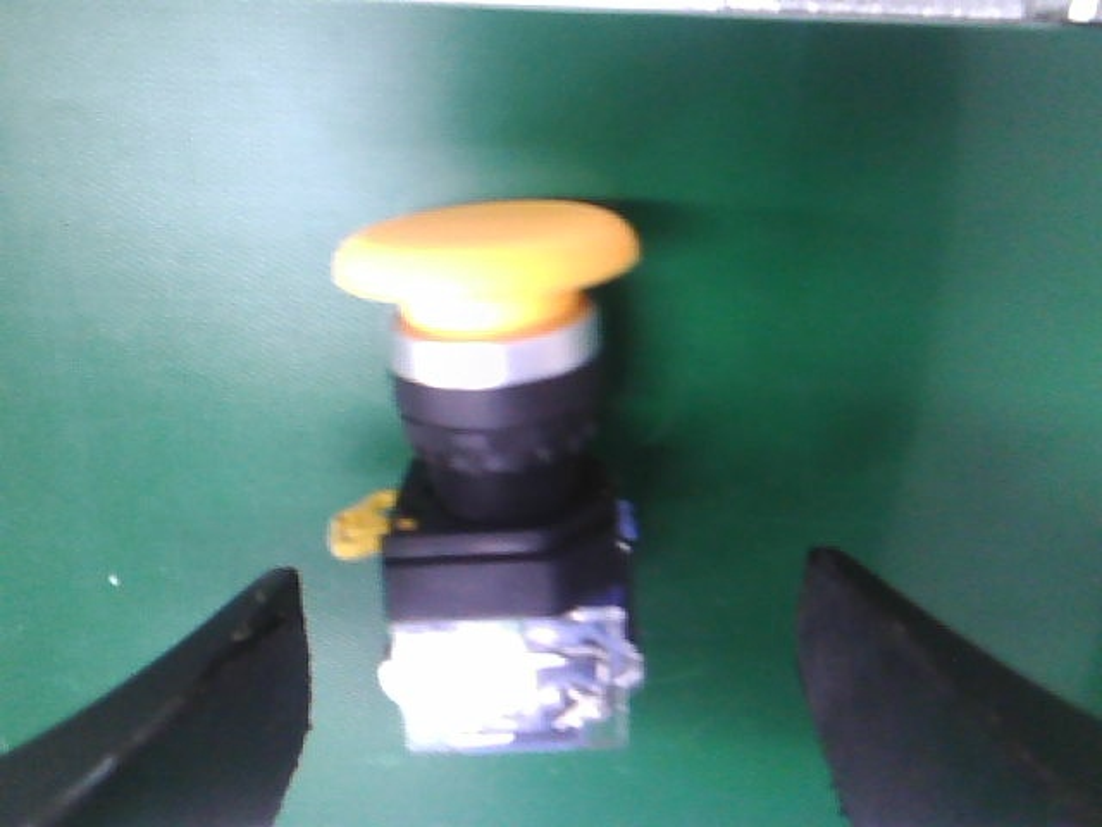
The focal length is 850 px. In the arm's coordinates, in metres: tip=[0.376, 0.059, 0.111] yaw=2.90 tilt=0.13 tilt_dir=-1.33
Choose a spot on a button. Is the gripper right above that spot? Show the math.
Button: at (501, 467)
Spot straight below the gripper: (568, 610)
Gap right in the picture ≈ -0.009 m
Gap up in the picture ≈ 0.020 m
Picture right, in the arm's axes = (cos(yaw), sin(yaw)) = (cos(2.90), sin(2.90)) = (-0.971, 0.239)
Picture up, in the arm's axes = (-sin(yaw), cos(yaw)) = (-0.239, -0.971)
Move = gap right × picture right + gap up × picture up = -0.009 × (-0.971, 0.239) + 0.020 × (-0.239, -0.971) = (0.004, -0.022) m
Target = tip + move = (0.376, 0.059) + (0.004, -0.022) = (0.380, 0.037) m
Distance to move = √(0.004² + (-0.022)²) = 0.022 m
Lined up (within 0.02 m)? 0.022 ≥ 0.02, so no
